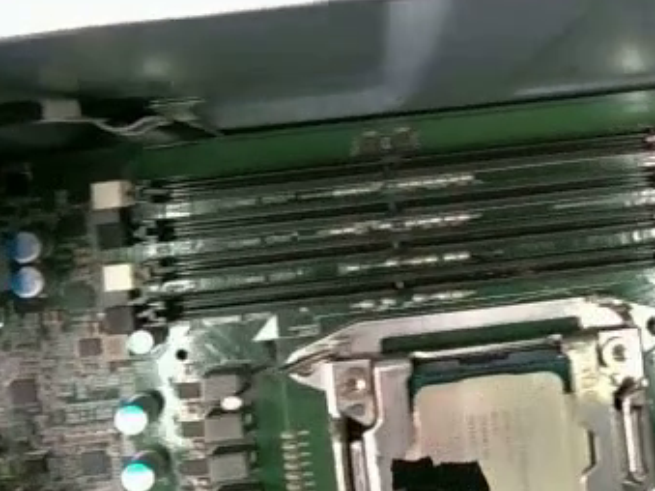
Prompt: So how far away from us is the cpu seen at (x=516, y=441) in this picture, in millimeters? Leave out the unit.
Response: 195

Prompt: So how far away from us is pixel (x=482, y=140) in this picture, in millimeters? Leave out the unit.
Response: 199

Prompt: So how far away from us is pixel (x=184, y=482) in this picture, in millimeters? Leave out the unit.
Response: 209

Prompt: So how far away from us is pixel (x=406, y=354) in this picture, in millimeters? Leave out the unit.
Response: 199

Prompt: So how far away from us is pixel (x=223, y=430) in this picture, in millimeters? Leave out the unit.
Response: 202

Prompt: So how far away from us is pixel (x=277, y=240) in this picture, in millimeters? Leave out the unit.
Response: 204

